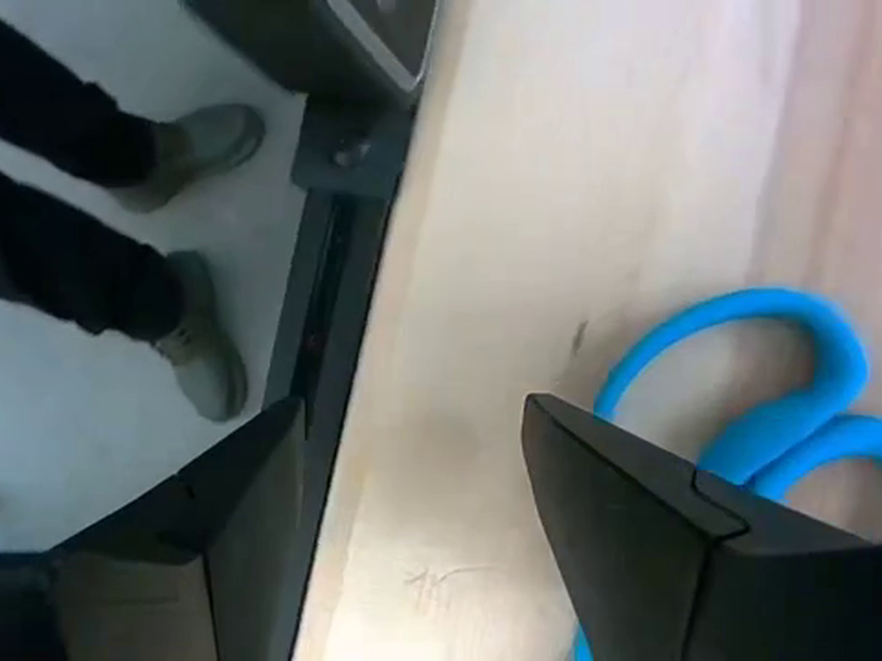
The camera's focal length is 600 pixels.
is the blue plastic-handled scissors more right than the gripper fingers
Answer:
yes
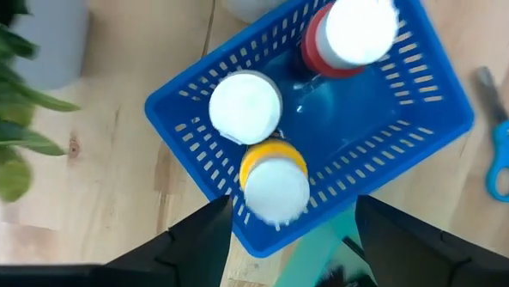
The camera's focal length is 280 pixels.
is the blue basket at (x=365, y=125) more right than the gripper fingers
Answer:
yes
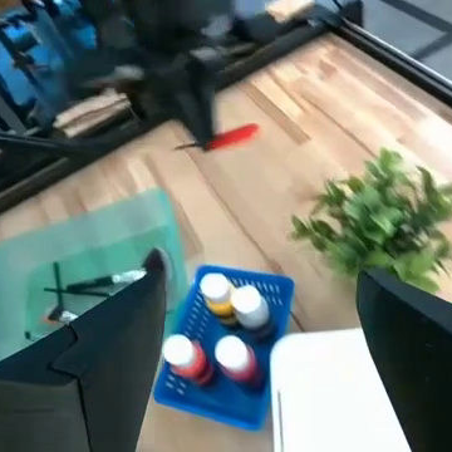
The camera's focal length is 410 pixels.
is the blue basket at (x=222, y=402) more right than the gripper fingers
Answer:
no
